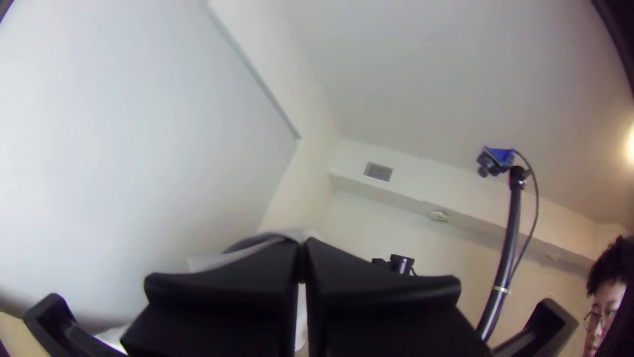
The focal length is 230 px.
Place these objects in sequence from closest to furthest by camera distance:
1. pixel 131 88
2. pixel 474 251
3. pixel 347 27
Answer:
1. pixel 131 88
2. pixel 347 27
3. pixel 474 251

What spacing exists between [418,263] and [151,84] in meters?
2.183

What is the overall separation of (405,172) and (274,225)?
1.151 m

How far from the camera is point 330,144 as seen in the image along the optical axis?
6.208ft

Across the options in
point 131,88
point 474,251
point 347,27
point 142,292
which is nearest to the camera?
point 131,88

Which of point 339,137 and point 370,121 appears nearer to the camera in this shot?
point 370,121

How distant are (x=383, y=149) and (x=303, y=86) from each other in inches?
37.64

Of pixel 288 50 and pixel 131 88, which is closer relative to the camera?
pixel 131 88

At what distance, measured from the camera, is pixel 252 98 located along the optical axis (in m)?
1.061

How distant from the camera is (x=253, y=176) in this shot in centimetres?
120.2

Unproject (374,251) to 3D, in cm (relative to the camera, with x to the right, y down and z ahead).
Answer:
(66.3, 62.4, 193.1)

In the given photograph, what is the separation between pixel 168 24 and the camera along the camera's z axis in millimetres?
579

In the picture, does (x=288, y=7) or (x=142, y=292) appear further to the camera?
(x=288, y=7)

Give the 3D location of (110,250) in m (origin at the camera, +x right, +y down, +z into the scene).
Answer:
(-0.682, 0.241, 0.576)

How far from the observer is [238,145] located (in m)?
1.061

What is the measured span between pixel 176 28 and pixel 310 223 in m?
1.704

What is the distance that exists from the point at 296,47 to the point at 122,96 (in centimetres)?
103.5

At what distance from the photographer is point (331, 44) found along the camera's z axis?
1.175 metres

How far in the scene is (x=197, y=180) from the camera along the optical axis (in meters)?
0.900

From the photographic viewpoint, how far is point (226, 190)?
1.051 metres

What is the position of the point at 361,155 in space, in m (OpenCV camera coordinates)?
(0.543, -0.243, 1.988)

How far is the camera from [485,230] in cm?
144.4

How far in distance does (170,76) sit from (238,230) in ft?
2.759
